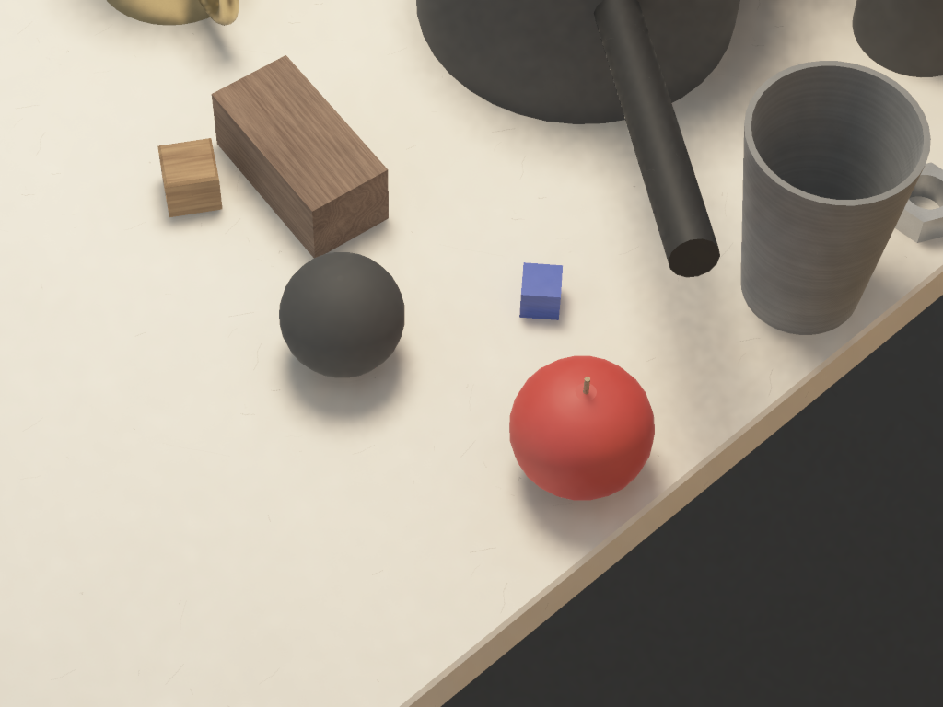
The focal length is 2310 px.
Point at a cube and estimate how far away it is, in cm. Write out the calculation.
Position in the image: (190, 177)
Opposite edges: (185, 142), (195, 212)
Span in the image = √((195 − 185)² + (212 − 142)²) = 71 px
Physical span ≈ 3.4 cm
Depth = focal length × physical span / span in the image = 2310 × 3.4 / 71 = 110.6 cm
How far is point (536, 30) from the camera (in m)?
1.086
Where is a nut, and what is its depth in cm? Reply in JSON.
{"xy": [920, 217], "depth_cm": 109.1}
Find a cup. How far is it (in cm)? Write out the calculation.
Position in the image: (831, 156)
Opposite edges: (743, 159), (891, 231)
Span in the image = √((891 − 743)² + (231 − 159)²) = 165 px
Physical span ≈ 7.3 cm
Depth = focal length × physical span / span in the image = 2310 × 7.3 / 165 = 102.2 cm
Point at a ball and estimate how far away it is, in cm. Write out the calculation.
Position in the image: (342, 315)
Opposite edges: (341, 252), (341, 377)
Span in the image = 377 − 252 = 125 px
Physical span ≈ 5.6 cm
Depth = focal length × physical span / span in the image = 2310 × 5.6 / 125 = 103.5 cm
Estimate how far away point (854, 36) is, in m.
1.176
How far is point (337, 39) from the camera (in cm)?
116.8
